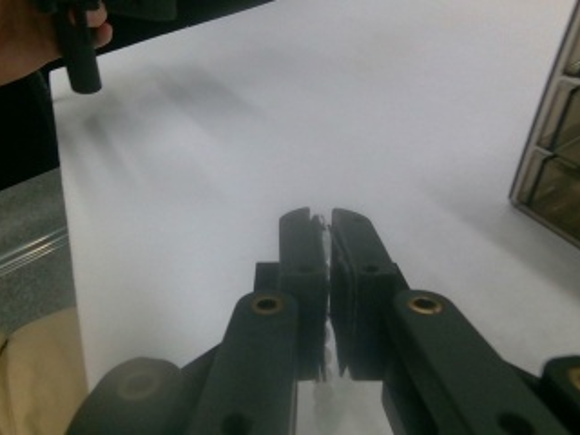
<question>What is the distance between the camera and the point at (38, 356)? I need it in cm.</question>
<answer>~29.6 cm</answer>
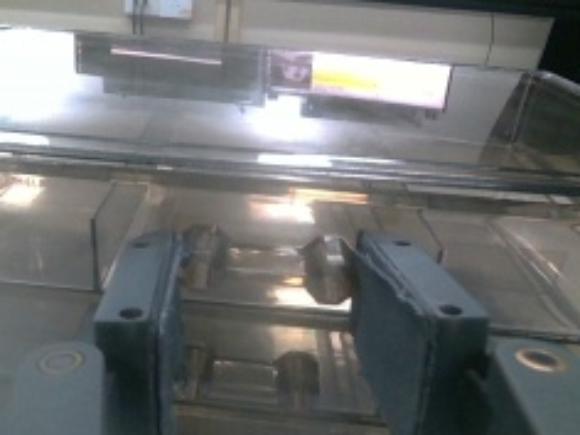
<question>What is the distance between the camera and the point at (256, 163)? I need it in cm.</question>
<answer>~9.3 cm</answer>
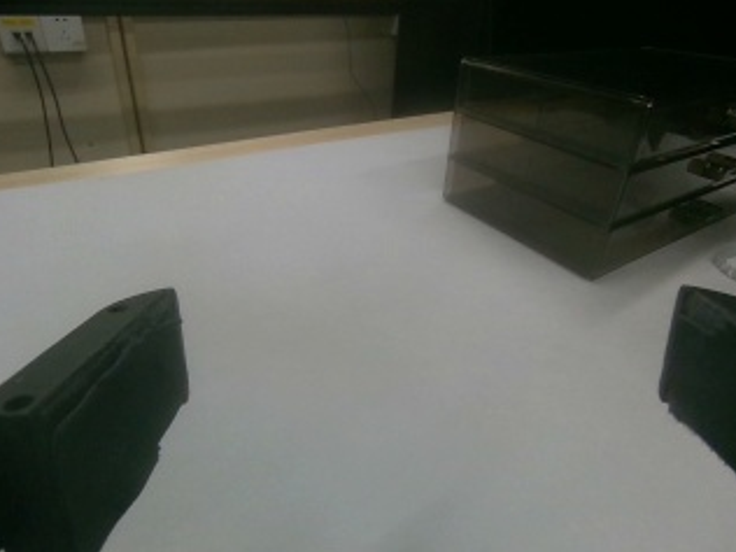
<question>What is the distance between the camera and the point at (327, 189)? I need it in cm.</question>
<answer>~38.6 cm</answer>
